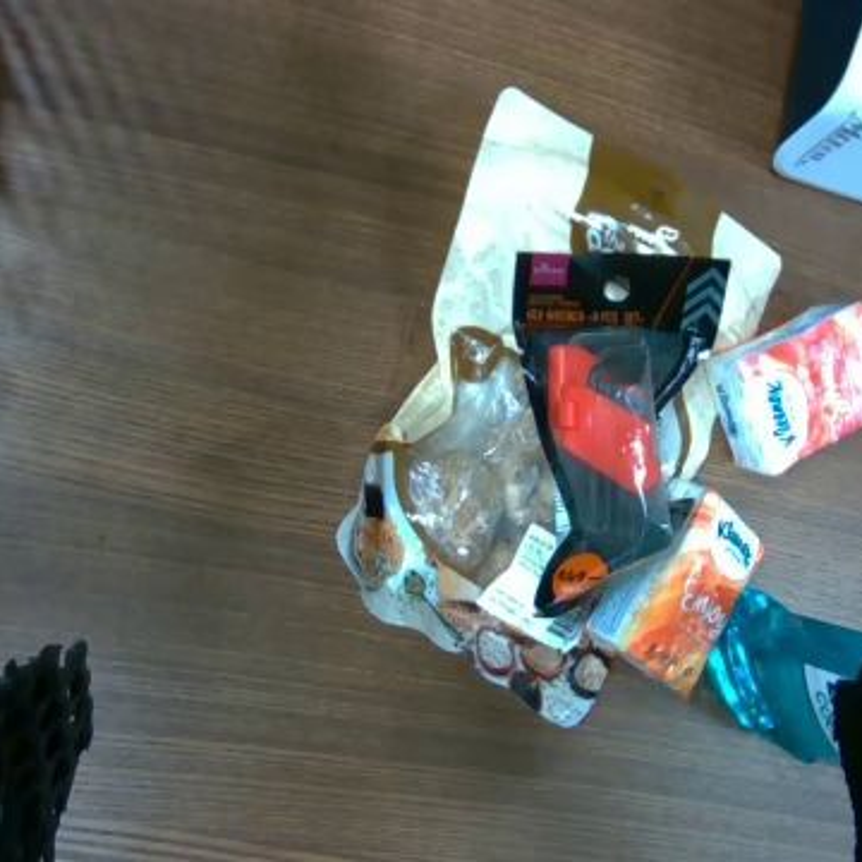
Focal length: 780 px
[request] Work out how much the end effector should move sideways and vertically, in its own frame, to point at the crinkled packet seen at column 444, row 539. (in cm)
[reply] Left by 1 cm and down by 9 cm.
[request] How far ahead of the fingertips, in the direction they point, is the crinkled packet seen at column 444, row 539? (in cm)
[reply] ~17 cm.
